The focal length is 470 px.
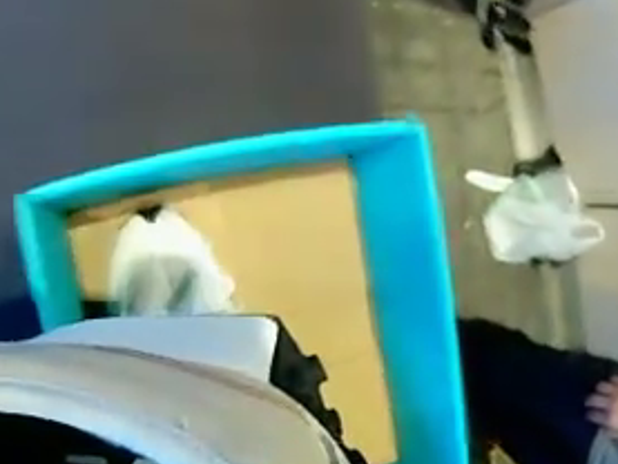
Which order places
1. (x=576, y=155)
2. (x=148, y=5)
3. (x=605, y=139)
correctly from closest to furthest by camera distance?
(x=148, y=5) → (x=605, y=139) → (x=576, y=155)

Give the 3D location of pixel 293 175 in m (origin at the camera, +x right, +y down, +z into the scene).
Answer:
(-0.016, -0.057, 0.465)

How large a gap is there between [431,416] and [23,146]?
47.2 cm

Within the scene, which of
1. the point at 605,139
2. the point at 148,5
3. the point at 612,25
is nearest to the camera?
the point at 148,5

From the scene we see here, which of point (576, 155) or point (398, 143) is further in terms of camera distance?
point (576, 155)

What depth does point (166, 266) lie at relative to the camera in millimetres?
363

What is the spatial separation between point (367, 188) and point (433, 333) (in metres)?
0.157

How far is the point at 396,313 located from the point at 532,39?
58.33 inches

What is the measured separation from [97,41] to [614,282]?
1.582 meters

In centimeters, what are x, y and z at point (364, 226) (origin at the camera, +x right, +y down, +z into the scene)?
(5.7, -0.6, 47.9)

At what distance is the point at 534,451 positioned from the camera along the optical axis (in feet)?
2.691

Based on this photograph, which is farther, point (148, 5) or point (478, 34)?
point (478, 34)

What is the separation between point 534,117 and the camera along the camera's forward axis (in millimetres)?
1550

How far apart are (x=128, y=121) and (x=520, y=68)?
1536 millimetres

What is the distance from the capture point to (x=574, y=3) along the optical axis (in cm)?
123.3

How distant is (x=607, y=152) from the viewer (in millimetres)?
1274

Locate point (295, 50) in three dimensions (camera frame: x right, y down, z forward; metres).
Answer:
(-0.018, -0.193, 0.473)

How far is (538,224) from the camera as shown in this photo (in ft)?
4.503

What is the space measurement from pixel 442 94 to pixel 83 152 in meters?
1.279

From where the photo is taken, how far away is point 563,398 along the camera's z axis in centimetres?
73.9

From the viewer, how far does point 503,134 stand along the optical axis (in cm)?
154.4

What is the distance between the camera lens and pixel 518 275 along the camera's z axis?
1.565 metres

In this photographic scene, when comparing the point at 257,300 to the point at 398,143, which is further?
the point at 257,300
